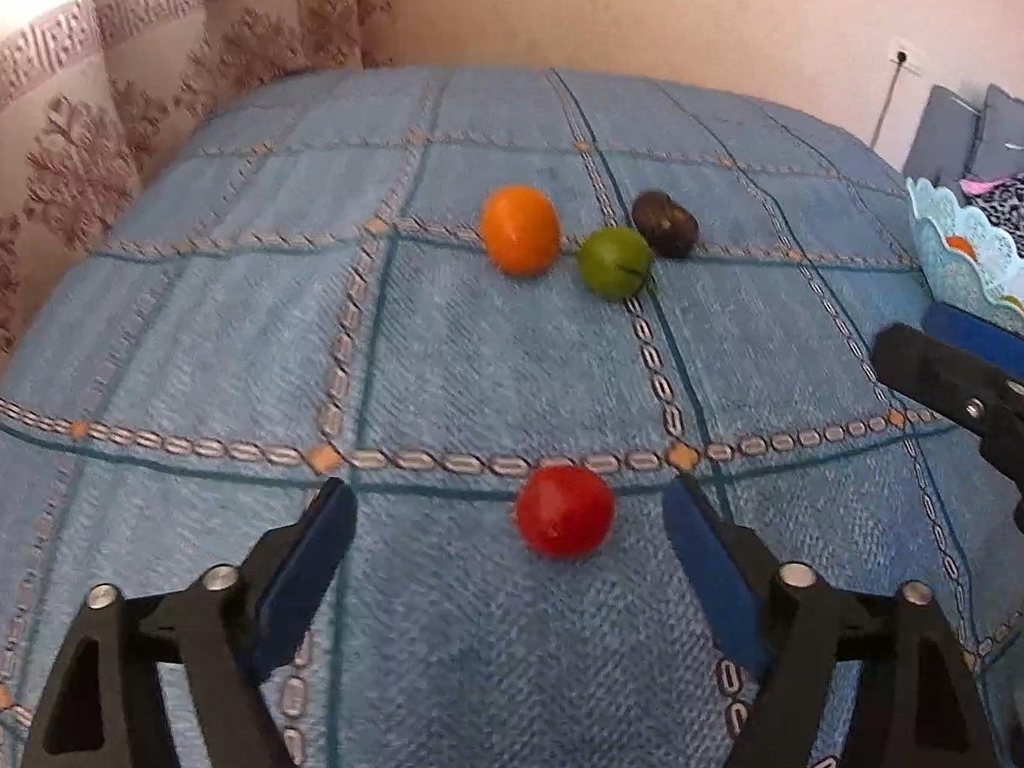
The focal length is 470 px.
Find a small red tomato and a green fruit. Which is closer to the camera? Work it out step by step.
Small red tomato: pixel (565, 507), depth ≈ 12.6 cm
Green fruit: pixel (616, 258), depth ≈ 19.7 cm
Depths: 12.6 < 19.7
Closer: small red tomato
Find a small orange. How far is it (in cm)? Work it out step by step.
Location: (519, 224)
Edge pixels: (503, 187), (538, 274)
Size in pixels = √((538 - 503)² + (274 - 187)²) = 94 px
Real size ≈ 4.4 cm
Distance = focal length · real size / size in pixels = 470 · 4.4 / 94 = 22.0 cm
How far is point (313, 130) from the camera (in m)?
0.33
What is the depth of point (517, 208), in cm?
20.1
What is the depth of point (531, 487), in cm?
13.2
